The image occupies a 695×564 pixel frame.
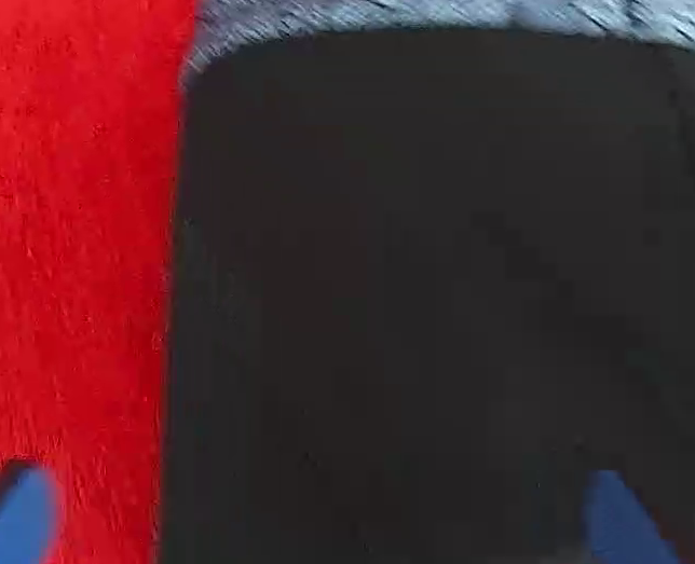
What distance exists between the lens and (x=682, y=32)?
18.3cm

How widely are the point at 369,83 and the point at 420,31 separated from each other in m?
0.022

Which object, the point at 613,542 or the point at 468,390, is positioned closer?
the point at 613,542

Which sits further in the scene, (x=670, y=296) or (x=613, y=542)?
(x=670, y=296)

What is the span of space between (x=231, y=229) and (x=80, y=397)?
4.14 inches

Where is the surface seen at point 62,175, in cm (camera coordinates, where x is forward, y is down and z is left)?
(24.3, -4.2, 11.2)

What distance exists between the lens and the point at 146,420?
0.766 ft

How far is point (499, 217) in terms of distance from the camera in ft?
0.566

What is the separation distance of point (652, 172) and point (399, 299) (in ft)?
0.271

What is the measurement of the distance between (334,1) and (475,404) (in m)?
0.120

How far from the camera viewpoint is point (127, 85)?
25.0 centimetres

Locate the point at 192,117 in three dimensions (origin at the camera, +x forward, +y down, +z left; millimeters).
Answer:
(191, -49, 46)

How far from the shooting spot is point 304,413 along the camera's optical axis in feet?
0.548

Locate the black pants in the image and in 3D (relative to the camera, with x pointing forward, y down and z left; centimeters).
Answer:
[532,294], at (16.9, 0.3, -4.8)

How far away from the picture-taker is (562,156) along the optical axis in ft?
0.574

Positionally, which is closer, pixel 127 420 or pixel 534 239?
pixel 534 239

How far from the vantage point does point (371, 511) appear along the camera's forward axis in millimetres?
162

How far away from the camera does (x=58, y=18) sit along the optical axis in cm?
25.3
